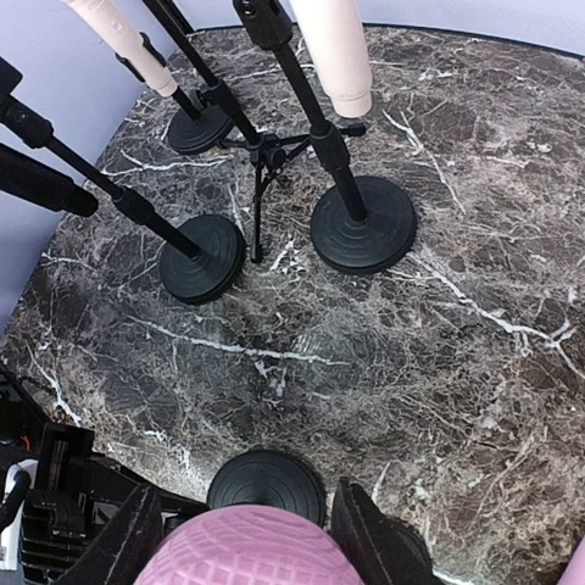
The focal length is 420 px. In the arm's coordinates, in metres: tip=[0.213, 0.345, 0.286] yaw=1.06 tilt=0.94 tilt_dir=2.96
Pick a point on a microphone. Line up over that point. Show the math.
Microphone: at (332, 24)
Going straight down, the gripper lands at: (247, 505)
Gap right in the image ≈ 0.040 m
Gap up in the image ≈ 0.198 m
Image right, in the arm's axes = (cos(yaw), sin(yaw)) = (cos(1.06), sin(1.06)) = (0.489, 0.872)
Image up, in the arm's axes = (-sin(yaw), cos(yaw)) = (-0.872, 0.489)
Move = gap right × image right + gap up × image up = 0.040 × (0.489, 0.872) + 0.198 × (-0.872, 0.489) = (-0.153, 0.132) m
New position = tip + move = (0.213, 0.345) + (-0.153, 0.132) = (0.060, 0.477) m
Distance to move = √((-0.153)² + 0.132²) = 0.202 m
Lined up already (within 0.02 m)? 0.202 ≥ 0.02, so no
